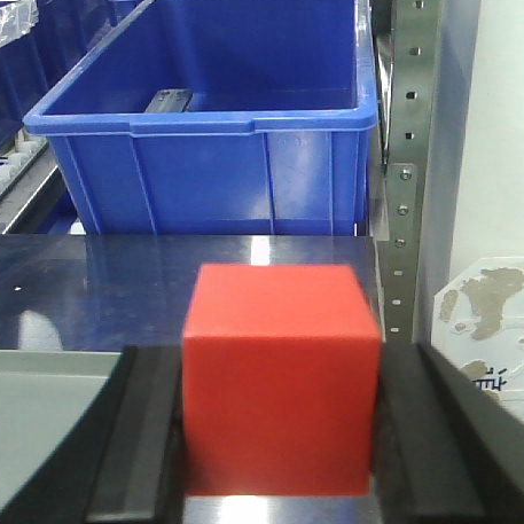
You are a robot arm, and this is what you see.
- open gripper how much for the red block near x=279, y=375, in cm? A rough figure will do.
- 3 cm
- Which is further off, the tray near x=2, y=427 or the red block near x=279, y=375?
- the tray
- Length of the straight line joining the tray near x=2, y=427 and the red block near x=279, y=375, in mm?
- 355 mm
